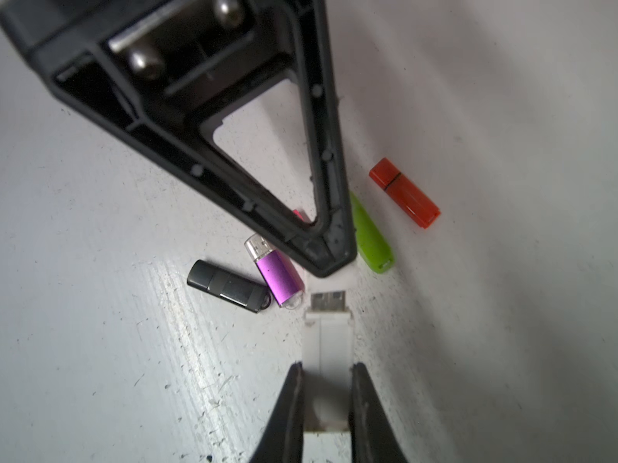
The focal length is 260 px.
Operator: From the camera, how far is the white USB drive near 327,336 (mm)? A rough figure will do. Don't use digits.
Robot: Ninety-one millimetres
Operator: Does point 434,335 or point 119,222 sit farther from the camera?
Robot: Point 119,222
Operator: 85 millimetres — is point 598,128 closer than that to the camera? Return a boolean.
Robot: False
